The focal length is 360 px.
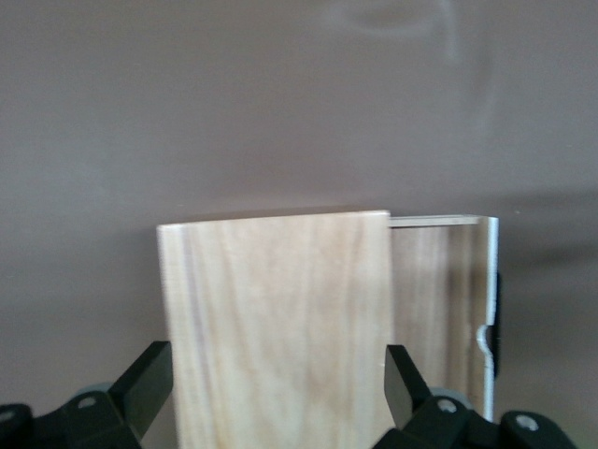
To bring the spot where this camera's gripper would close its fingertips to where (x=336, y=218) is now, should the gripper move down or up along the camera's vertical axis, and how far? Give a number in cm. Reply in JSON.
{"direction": "up", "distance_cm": 7.4}

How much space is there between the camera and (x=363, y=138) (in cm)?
62.0

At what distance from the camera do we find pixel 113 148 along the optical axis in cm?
58.5

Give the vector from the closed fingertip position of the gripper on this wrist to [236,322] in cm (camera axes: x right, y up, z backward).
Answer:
(-6.4, -4.4, -24.7)

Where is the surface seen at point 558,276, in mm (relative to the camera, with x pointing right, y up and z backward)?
(481, -90, -673)

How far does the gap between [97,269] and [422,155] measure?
1.926 ft

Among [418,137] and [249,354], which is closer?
[249,354]

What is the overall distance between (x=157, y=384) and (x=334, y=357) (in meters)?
0.311

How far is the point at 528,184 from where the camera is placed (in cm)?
65.3

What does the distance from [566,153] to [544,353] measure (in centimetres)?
37.5

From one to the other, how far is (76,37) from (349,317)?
0.594 metres

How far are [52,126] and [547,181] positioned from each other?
0.853 metres

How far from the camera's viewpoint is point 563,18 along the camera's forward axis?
0.630m

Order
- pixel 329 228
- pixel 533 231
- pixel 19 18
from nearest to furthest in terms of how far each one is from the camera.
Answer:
1. pixel 329 228
2. pixel 19 18
3. pixel 533 231

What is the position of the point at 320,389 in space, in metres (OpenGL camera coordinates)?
(0.022, -0.190, -0.426)

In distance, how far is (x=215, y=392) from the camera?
416mm

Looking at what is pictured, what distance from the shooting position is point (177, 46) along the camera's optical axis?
58.0 centimetres

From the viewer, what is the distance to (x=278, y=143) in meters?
0.607

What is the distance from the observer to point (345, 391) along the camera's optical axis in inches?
16.88

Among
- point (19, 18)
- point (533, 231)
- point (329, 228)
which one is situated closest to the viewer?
point (329, 228)

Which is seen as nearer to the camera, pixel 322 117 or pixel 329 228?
pixel 329 228

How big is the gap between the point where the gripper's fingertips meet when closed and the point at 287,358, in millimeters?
270

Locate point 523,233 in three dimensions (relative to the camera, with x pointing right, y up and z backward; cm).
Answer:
(40.8, -0.9, -66.1)

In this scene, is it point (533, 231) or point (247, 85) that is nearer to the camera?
point (247, 85)

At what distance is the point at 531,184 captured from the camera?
2.144 ft

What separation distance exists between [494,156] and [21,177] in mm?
800

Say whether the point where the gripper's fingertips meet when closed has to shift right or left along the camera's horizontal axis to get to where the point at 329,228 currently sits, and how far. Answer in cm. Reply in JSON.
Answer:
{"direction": "right", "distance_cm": 4.1}
